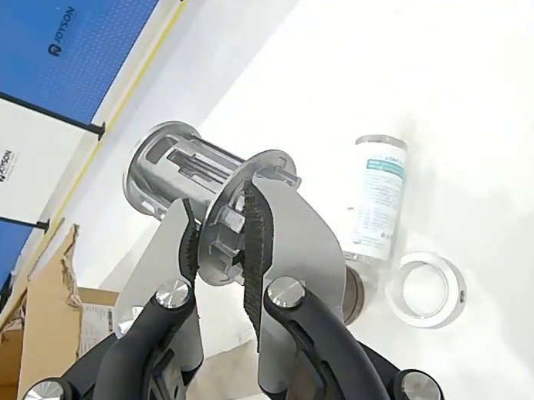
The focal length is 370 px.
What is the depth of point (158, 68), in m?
2.836
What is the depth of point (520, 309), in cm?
20.8
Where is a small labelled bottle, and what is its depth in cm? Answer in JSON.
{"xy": [379, 197], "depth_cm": 26.0}
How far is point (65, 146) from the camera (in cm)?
327.0
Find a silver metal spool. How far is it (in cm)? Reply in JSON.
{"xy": [170, 169], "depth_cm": 15.9}
